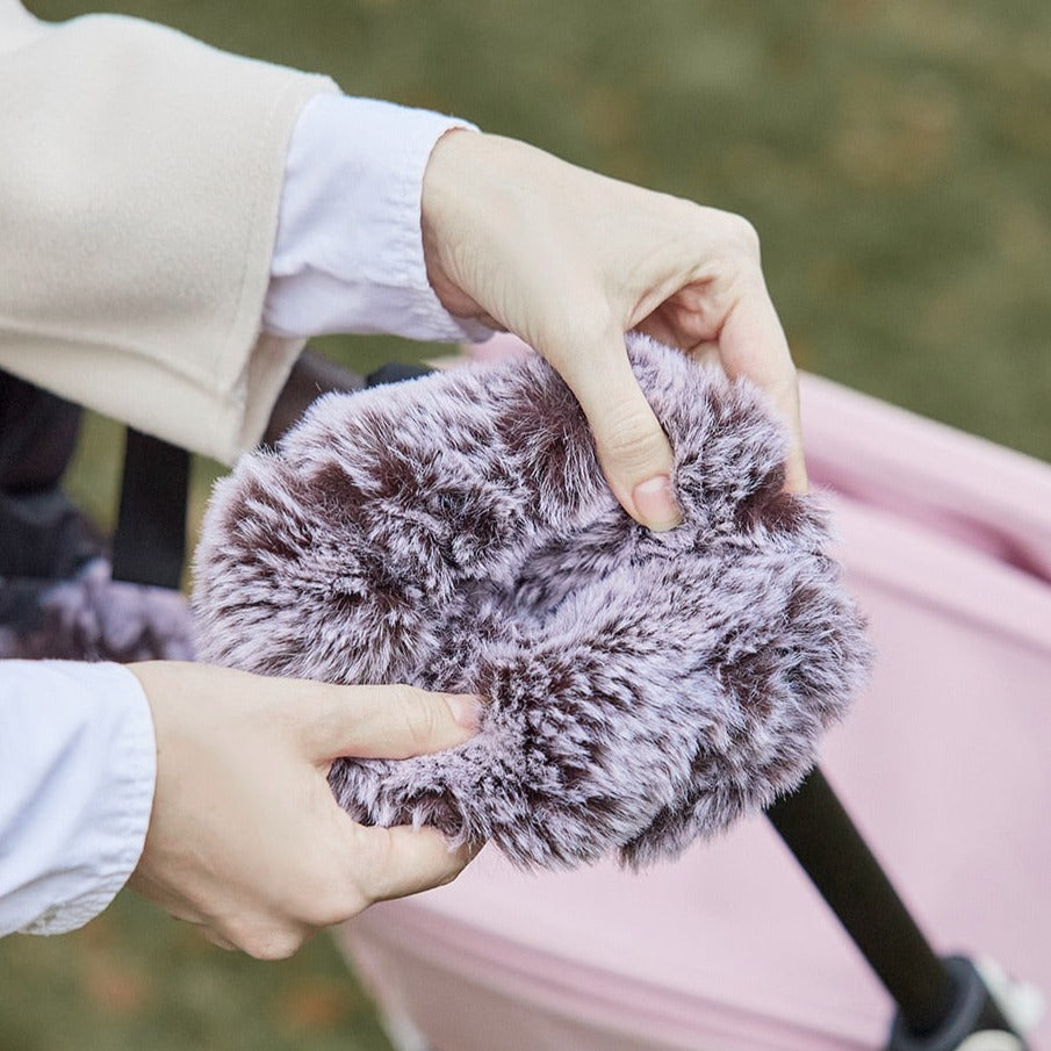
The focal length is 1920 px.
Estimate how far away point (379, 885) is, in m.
0.656
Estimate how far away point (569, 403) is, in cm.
67.4
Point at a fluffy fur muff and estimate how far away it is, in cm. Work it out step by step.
Position in the image: (542, 605)
Edges: (208, 512), (854, 689)
Size in the image = sqrt((854 - 208)^2 + (689 - 512)^2) = 670 px
Physical size: about 22.5 cm
Depth = focal length * physical size / size in the image = 1920 * 22.5 / 670 = 64.5 cm
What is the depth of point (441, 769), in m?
0.640
